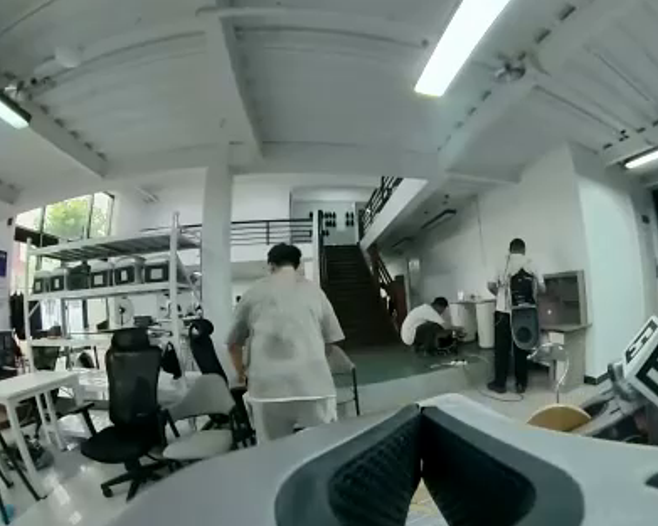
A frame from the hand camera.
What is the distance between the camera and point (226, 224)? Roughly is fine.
It's 2.6m away.
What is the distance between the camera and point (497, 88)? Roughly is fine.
It's 1.5m away.
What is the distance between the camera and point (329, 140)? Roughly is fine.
It's 2.6m away.
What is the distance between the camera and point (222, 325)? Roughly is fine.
It's 2.4m away.
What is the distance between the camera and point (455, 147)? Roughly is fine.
It's 2.3m away.
